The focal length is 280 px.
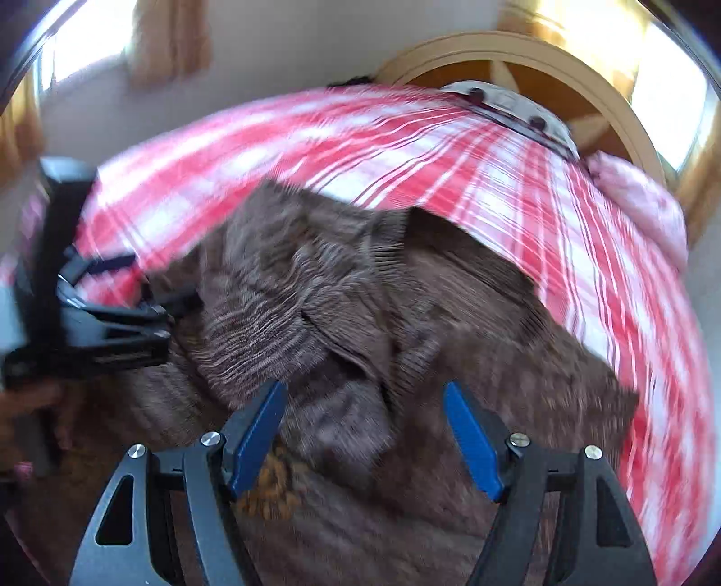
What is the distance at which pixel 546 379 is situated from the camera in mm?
185

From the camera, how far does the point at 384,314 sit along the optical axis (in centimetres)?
19.7

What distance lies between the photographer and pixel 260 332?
0.583ft

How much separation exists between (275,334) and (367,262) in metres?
0.10

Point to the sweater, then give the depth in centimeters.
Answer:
[360, 293], 20.9 centimeters

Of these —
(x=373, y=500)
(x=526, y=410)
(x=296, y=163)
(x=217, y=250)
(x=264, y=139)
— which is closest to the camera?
(x=373, y=500)

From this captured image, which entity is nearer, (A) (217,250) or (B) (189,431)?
(B) (189,431)

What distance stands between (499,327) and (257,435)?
20.0 centimetres

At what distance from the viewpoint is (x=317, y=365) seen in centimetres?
16.7

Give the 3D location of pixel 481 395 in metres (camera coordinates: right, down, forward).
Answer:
(0.081, 0.057, 0.173)

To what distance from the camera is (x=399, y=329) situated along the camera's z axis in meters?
0.19

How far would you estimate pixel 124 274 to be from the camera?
199mm

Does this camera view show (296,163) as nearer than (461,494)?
No

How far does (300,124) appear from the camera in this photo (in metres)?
0.47

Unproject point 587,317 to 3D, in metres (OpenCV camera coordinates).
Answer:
(0.258, 0.007, 0.245)

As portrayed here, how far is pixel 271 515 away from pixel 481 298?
22.7 cm

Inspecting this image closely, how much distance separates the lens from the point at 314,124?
0.48 metres

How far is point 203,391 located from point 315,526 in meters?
0.11
